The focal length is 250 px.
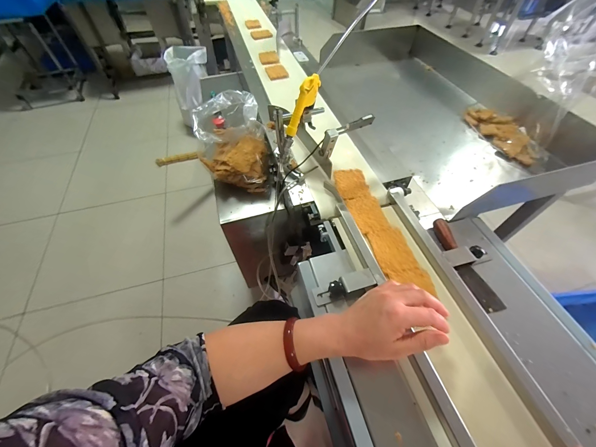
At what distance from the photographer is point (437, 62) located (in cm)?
99.1

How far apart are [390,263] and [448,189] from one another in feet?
0.848

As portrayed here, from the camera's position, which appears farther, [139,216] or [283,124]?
[139,216]

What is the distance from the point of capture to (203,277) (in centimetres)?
123.0

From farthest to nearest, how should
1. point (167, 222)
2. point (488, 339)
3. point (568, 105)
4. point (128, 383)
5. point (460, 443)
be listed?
point (167, 222), point (568, 105), point (488, 339), point (460, 443), point (128, 383)

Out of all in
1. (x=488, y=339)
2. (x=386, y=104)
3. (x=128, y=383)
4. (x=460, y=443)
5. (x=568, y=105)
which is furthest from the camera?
(x=386, y=104)

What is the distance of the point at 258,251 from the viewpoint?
0.800 m

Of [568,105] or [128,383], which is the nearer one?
[128,383]

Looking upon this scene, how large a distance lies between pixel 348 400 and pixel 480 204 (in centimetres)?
41.5

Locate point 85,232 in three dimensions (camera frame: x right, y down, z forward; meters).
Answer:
(-1.116, 0.047, 1.330)

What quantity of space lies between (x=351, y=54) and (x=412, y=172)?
2.120 feet

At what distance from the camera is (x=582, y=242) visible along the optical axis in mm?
1418

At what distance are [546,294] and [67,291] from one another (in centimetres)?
177.4

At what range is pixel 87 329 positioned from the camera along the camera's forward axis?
106.6 cm

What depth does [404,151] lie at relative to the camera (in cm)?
65.7

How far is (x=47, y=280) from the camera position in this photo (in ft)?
3.962

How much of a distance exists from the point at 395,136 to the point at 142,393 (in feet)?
2.404

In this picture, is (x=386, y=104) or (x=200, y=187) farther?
(x=200, y=187)

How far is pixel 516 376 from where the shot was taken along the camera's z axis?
34.7 centimetres

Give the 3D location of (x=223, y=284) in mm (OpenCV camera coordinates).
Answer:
(-349, 286, 1194)

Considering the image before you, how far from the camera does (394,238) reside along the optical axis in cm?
48.3

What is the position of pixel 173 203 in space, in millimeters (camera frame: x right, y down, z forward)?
(-725, -117, 1476)

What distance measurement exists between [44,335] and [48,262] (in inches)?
14.20
